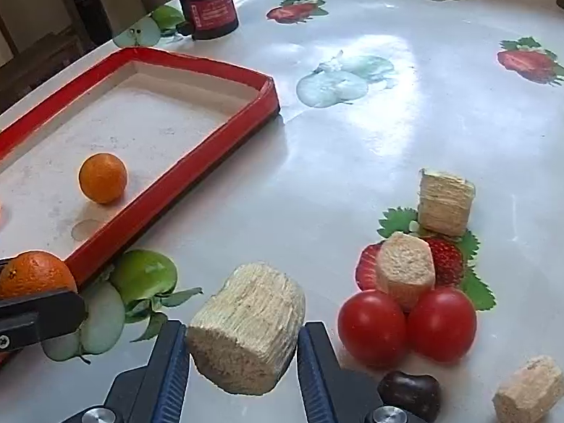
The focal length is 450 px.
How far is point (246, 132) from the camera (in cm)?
31.3
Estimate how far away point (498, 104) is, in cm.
29.1
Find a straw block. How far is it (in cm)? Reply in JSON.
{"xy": [247, 327], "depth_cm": 11.5}
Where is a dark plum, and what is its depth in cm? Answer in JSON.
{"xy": [410, 392], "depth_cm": 15.7}
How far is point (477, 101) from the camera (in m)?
0.299
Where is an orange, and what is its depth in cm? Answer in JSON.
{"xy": [35, 274], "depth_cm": 16.6}
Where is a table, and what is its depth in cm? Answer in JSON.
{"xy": [482, 98], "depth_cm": 30.0}
